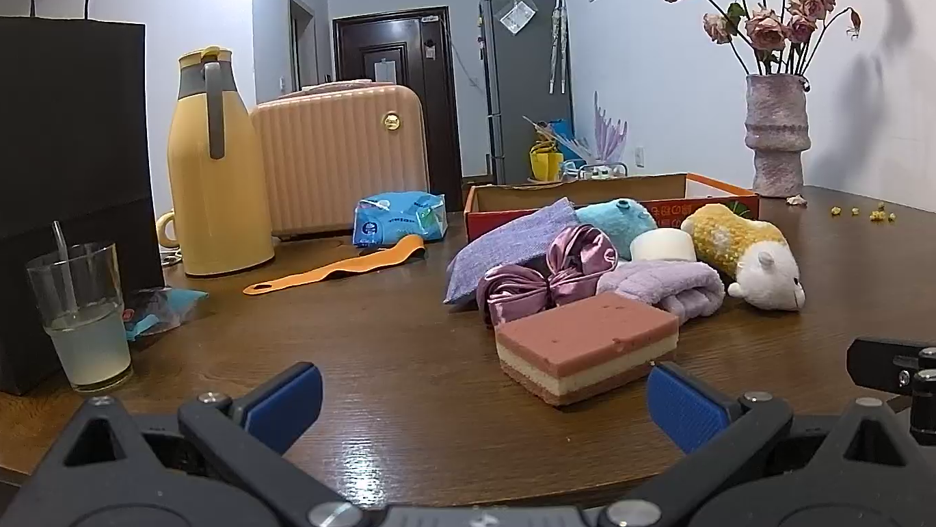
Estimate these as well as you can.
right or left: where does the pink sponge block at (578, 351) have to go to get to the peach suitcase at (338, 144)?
Left.
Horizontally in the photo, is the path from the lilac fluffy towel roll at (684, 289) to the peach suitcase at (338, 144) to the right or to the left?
Left.
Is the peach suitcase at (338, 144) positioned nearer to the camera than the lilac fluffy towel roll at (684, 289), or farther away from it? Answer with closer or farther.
Farther.
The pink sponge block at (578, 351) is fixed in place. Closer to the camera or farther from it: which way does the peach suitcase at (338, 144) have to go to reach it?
Closer.
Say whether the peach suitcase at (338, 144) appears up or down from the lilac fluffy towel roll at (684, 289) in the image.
Up.
